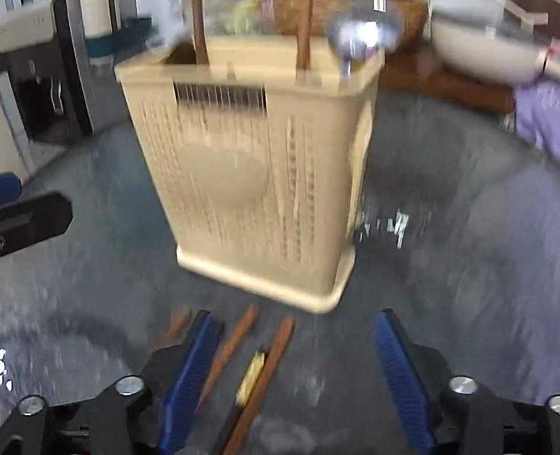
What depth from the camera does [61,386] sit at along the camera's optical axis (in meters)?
0.197

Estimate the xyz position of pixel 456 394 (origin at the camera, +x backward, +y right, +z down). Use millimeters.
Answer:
(-68, 40, 39)

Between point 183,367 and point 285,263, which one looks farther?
point 285,263

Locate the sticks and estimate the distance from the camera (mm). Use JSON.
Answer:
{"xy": [232, 420], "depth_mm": 183}

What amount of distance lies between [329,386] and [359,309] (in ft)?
0.206

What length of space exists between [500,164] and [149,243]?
0.410 m

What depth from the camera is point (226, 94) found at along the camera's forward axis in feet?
0.518

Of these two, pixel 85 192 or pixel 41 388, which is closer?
pixel 41 388

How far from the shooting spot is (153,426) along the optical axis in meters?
0.065

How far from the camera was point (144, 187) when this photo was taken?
1.221ft

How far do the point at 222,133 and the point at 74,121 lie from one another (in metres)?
0.811

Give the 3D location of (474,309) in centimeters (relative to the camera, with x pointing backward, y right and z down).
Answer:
(-23.1, 14.4, 6.1)

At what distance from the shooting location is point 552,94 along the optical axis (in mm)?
530

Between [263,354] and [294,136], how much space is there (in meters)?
0.136

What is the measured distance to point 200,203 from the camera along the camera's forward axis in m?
0.223

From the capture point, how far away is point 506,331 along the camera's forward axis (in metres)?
0.212

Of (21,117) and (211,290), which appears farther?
(21,117)

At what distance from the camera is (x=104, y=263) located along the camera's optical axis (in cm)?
28.6
